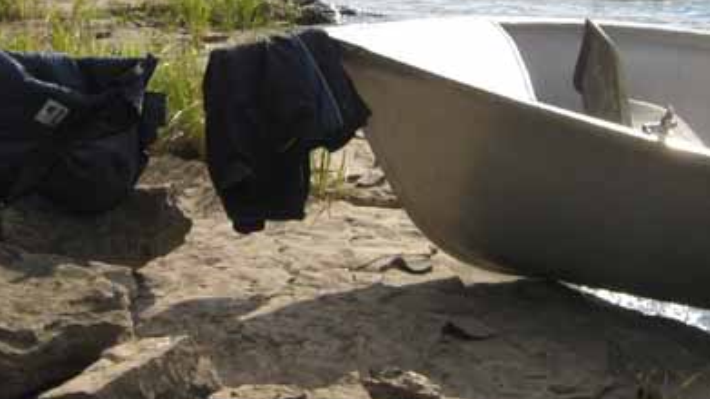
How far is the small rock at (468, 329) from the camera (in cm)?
571.3
